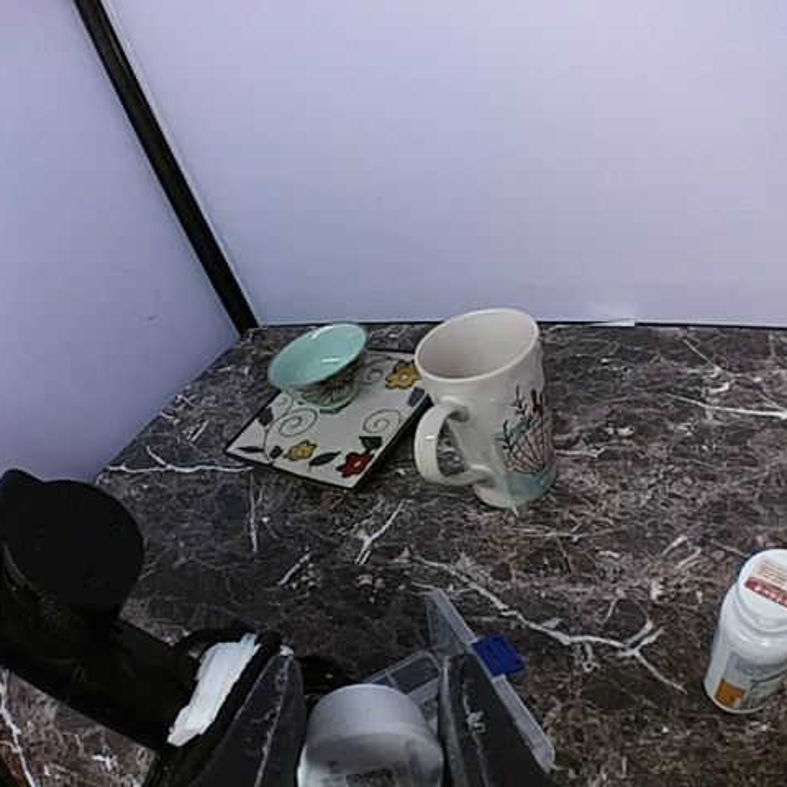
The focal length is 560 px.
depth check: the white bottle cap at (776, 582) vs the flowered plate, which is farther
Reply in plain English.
The flowered plate lies farther out.
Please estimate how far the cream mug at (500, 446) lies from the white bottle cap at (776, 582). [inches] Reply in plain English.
That's roughly 8.7 in.
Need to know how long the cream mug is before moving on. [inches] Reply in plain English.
I'd say 6.0 in.
